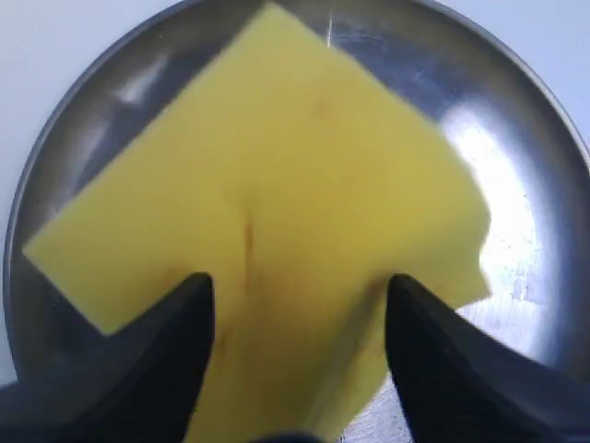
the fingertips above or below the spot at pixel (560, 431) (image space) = above
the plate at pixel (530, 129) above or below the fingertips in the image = above
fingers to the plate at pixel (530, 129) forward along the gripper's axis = 90 millimeters
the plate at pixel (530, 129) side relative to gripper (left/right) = right
